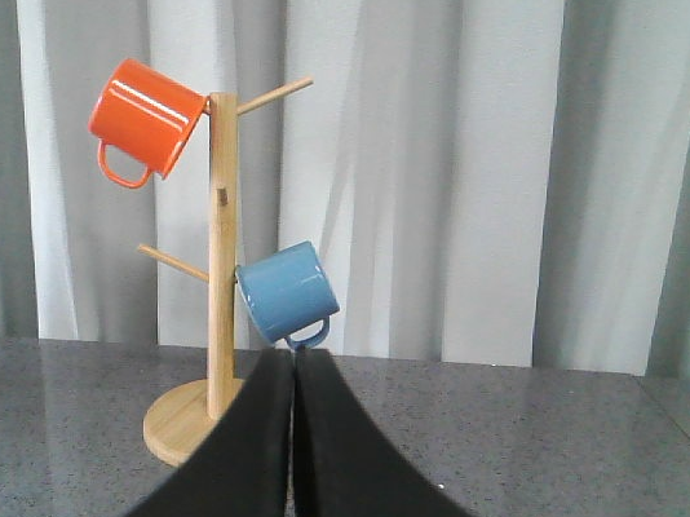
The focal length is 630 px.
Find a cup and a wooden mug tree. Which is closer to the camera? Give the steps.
Cup: at (146, 114), depth ≈ 45.6 cm
Wooden mug tree: at (181, 418), depth ≈ 56.1 cm
Depths: 45.6 < 56.1
Closer to the camera: cup
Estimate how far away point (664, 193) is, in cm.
62.2
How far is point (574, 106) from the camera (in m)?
0.625
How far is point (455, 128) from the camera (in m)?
0.633
